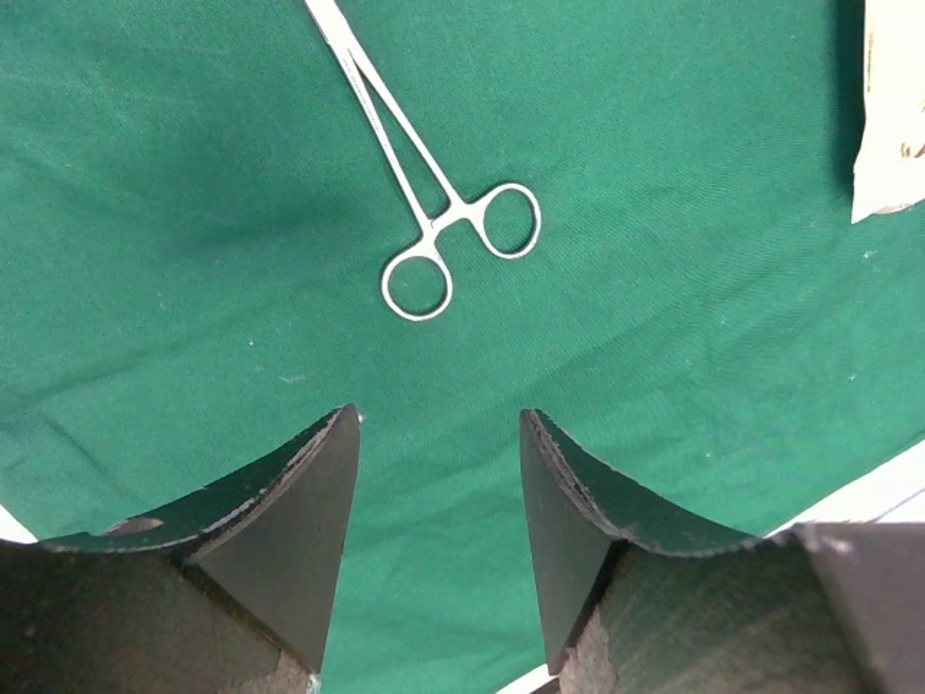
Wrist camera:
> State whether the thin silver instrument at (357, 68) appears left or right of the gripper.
left
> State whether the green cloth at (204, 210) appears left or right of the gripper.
left
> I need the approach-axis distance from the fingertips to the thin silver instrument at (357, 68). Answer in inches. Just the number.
4.3
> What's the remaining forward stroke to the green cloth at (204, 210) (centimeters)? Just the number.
7.4
